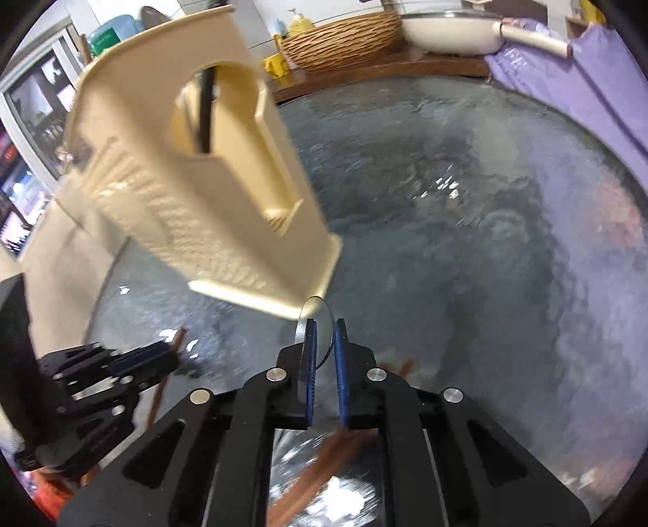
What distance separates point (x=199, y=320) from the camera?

18.2 cm

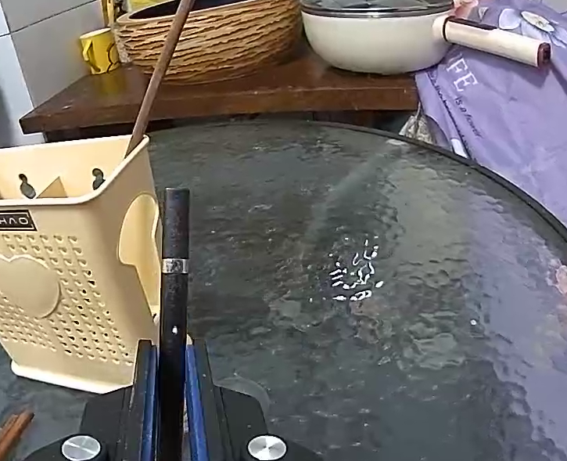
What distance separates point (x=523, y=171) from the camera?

64.9 cm

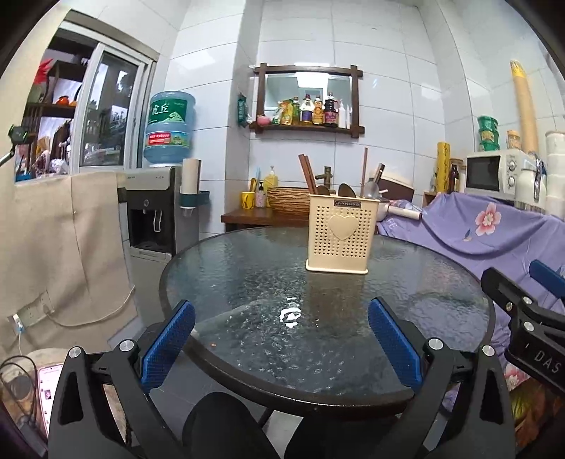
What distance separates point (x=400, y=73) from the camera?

111.2 cm

